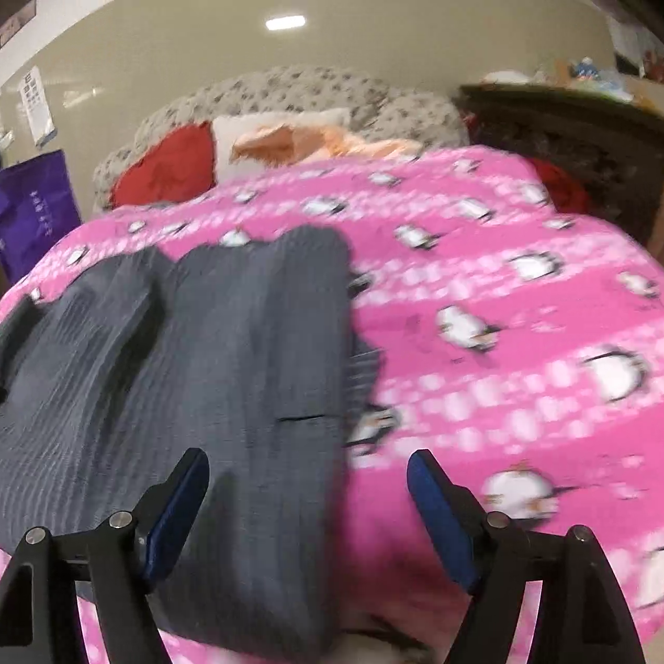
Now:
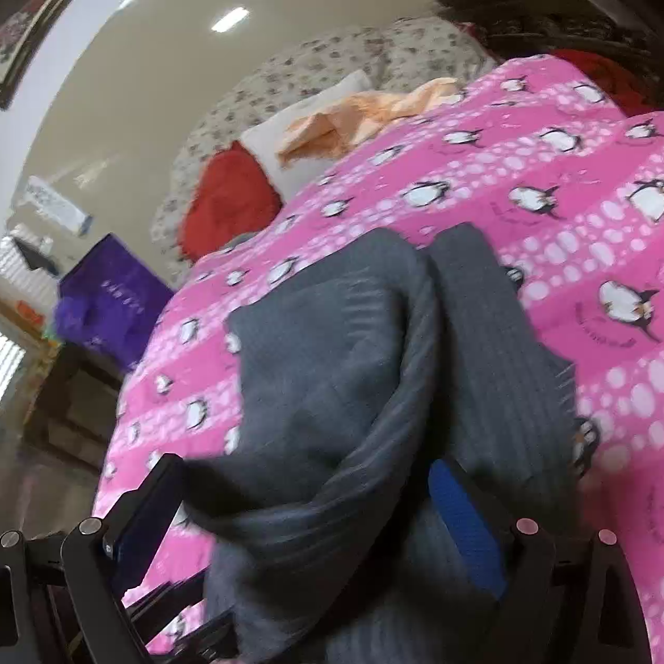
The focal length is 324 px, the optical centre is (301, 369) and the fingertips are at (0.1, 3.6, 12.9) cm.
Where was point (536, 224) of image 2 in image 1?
[408, 253]
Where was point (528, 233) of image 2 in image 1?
[395, 257]
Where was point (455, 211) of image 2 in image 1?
[340, 224]
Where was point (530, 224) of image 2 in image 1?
[402, 251]
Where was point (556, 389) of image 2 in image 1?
[350, 365]
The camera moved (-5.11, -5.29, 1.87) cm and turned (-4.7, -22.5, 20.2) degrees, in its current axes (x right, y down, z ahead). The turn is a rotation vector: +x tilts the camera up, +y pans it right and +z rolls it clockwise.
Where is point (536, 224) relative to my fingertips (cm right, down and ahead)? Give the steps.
Match in image 1: (408, 253)
Lens distortion: too large to triangulate
Depth by eye ≈ 20.2 cm
Right of the camera ≈ 20.1 cm
Down from the camera ≈ -12.4 cm
Offset = (right, down, depth) - fingertips = (20.1, -12.4, 20.2) - (0.1, 3.6, 12.9) = (20.0, -16.0, 7.3) cm
Between the fingers? no
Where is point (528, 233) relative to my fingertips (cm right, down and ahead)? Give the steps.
Match in image 1: (395, 257)
Lens distortion: too large to triangulate
Depth by eye ≈ 20.6 cm
Right of the camera ≈ 19.2 cm
Down from the camera ≈ -11.5 cm
Offset = (right, down, depth) - fingertips = (19.2, -11.5, 20.6) - (0.1, 3.6, 12.9) = (19.1, -15.1, 7.7) cm
Between the fingers? no
